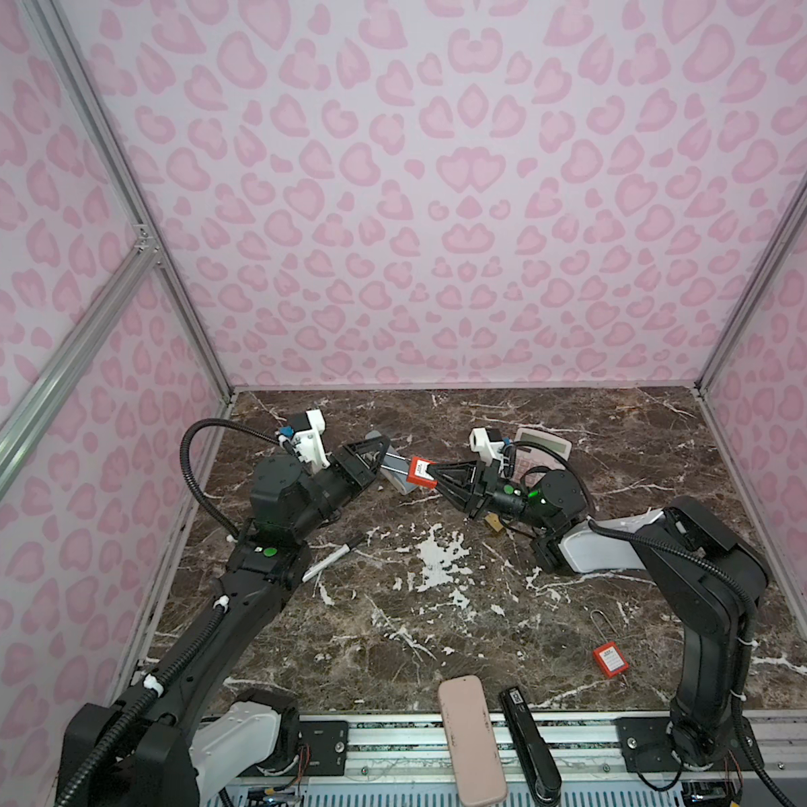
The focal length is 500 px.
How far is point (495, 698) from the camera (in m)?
0.794
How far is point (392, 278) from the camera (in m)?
1.043
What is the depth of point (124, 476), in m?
0.901
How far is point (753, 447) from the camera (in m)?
1.105
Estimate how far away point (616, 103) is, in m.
0.817
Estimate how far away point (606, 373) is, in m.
1.256
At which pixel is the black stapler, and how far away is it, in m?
(539, 760), 0.704 m
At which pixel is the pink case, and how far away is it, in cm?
(479, 778), 70.2 cm
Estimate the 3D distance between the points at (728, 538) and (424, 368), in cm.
81.1
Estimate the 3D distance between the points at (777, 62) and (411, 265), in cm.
66.7
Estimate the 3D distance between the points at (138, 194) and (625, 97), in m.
0.838
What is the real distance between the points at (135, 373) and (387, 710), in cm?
74.3
